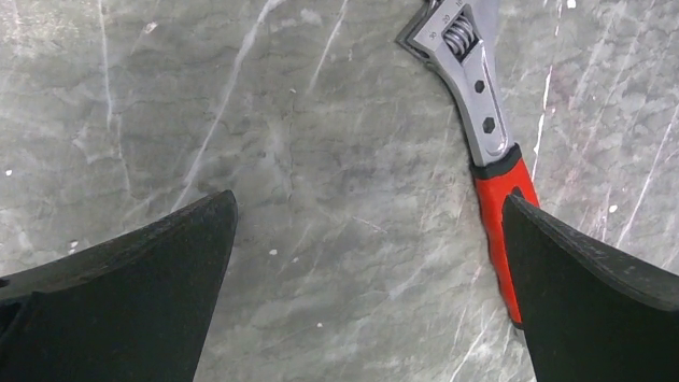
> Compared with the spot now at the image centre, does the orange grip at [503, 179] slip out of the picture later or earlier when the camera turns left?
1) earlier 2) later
1
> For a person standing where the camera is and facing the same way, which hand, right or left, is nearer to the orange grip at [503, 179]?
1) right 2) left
1
